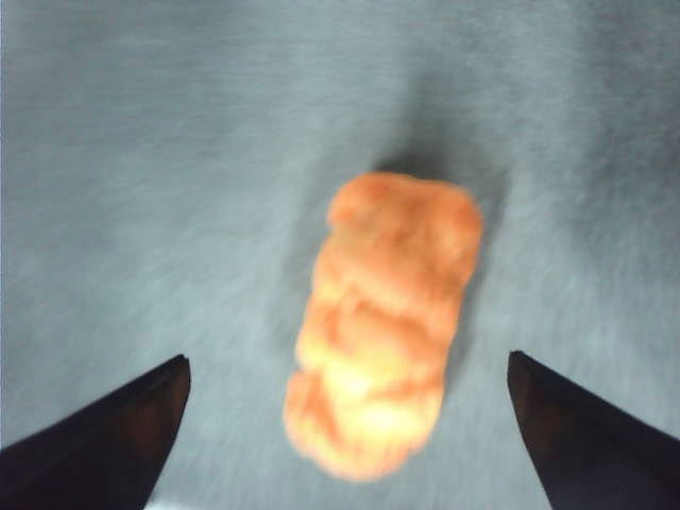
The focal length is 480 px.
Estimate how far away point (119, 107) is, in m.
0.235
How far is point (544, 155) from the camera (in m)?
0.184
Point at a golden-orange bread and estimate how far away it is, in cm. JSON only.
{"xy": [397, 255], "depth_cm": 16.0}
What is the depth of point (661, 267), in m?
0.175
